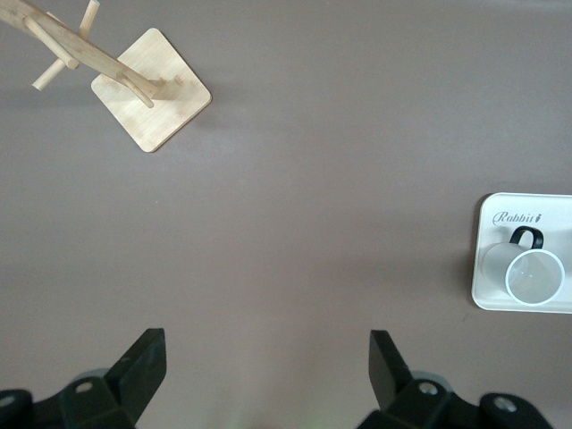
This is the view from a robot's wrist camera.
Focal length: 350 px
Hey, how wide's the cup? Round it. Reply in plain English.
About 10 centimetres across.
I want to know how far the tray is from the camera. Round it. Reply in plain English.
Depth: 63 centimetres.
For this image, determine the depth of the cup. Round it. Reply in plain English.
That's 64 centimetres.
